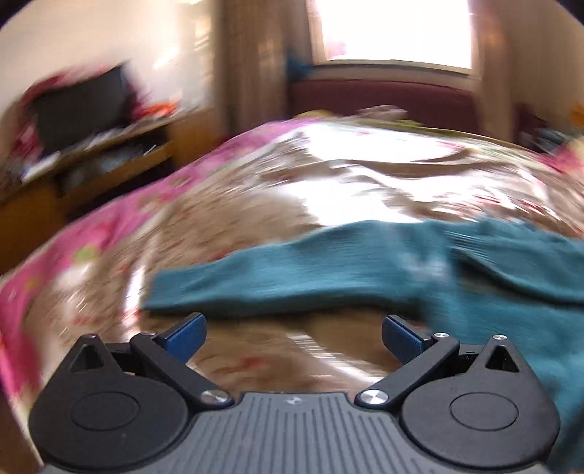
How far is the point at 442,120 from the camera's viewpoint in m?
1.643

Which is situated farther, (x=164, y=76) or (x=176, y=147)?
(x=164, y=76)

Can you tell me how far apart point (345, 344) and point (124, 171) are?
1123mm

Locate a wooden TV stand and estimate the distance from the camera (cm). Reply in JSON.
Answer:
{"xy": [91, 153], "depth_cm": 81.9}

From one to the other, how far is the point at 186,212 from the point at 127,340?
0.295 m

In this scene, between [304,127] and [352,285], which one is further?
[304,127]

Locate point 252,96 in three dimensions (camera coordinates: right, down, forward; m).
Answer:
(-0.352, -1.330, 2.003)

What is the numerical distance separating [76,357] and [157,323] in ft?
0.787

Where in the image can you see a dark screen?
(80, 109)

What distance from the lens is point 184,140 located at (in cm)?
121.7

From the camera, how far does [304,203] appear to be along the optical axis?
1.450ft

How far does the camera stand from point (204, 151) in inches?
53.67

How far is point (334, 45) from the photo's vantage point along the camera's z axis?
197.1cm

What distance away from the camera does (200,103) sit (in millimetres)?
1853

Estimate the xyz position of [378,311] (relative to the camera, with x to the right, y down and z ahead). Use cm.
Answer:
(8.3, 5.6, 25.6)

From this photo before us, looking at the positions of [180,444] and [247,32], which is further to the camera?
[247,32]

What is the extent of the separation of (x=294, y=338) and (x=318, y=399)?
183 millimetres

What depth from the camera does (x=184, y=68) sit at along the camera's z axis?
62.67 inches

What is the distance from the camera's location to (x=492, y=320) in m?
0.224
